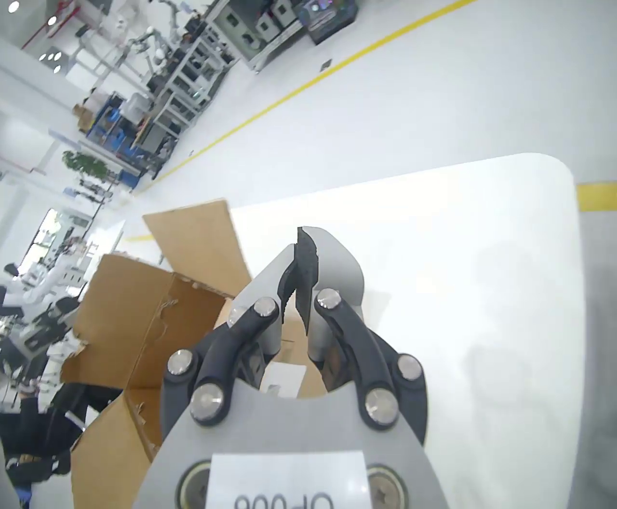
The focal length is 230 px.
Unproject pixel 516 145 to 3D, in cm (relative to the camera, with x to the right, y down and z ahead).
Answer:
(84.0, -38.7, 81.4)

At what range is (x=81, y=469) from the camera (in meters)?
0.30

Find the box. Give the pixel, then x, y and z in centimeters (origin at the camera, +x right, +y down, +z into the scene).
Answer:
[145,308], at (-28.6, 11.7, 43.0)

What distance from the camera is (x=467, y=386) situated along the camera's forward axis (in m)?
0.23

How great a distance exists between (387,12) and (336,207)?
7.654 feet

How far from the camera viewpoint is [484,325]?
239mm

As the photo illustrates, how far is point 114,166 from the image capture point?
4.95m

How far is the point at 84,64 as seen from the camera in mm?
4243

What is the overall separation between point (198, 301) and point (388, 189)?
433 millimetres

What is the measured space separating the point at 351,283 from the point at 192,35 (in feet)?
18.26

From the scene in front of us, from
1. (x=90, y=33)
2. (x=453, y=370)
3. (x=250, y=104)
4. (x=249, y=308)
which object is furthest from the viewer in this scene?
(x=90, y=33)

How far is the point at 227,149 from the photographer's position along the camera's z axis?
2771mm

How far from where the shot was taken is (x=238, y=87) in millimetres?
3547

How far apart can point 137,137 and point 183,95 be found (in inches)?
46.81

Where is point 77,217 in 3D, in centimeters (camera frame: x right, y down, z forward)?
(-523.7, -69.2, 529.8)

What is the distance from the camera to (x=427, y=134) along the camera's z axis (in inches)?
43.17

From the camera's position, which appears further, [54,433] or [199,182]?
[199,182]

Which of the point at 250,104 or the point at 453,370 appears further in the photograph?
the point at 250,104
